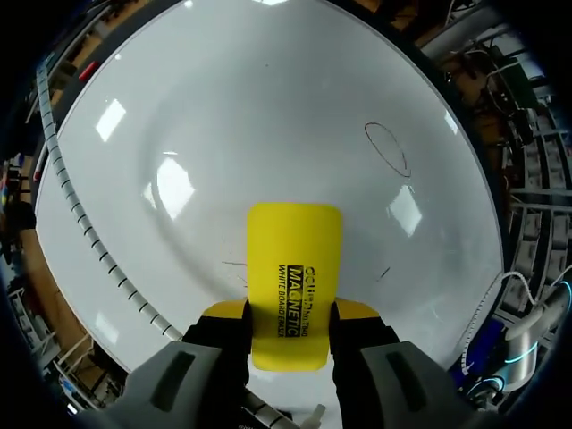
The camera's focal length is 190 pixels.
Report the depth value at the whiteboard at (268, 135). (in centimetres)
13.0cm

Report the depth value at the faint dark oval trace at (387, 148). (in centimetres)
14.4cm

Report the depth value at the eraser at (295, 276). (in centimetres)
8.7cm

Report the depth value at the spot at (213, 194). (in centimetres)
12.8cm

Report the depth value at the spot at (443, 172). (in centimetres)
15.6cm

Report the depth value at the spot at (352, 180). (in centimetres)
14.1cm

